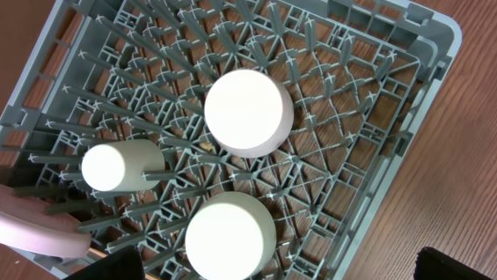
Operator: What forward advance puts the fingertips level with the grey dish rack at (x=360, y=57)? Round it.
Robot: Approx. 37 cm.
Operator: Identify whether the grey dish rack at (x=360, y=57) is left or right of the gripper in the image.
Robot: right
